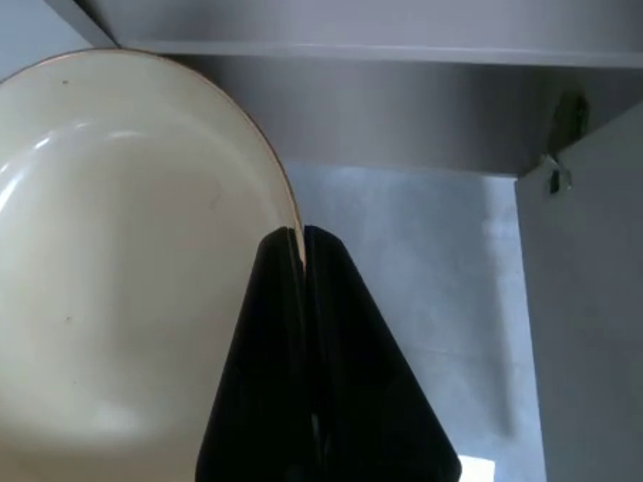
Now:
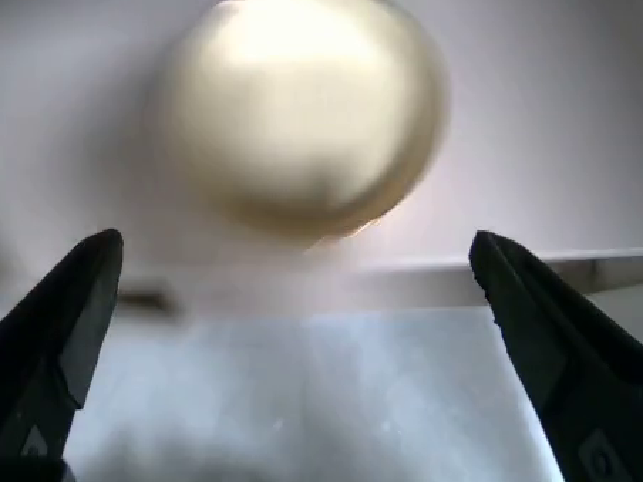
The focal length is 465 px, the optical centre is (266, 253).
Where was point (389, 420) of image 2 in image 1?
[381, 272]
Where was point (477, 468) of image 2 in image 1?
[448, 321]
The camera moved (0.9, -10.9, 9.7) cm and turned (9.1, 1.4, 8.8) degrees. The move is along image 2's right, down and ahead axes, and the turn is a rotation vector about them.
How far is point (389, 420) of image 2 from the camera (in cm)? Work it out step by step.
In image 1: (381, 272)
Lens distortion: small
Without the rotation = (381, 272) rotated by (-9.1, -1.4, -8.8) degrees = (378, 329)
Disparity in y = 329 - 420 = -91 px
Pixels from centre = 329 - 253 = 76 px
Depth = (focal length * move down - pixels from centre * move ahead) / disparity = (465 * (-10.9) - 76 * 9.7) / (-91) = (-5068.5 - 737.2) / (-91) = -5805.7 / (-91) = 63.8 cm
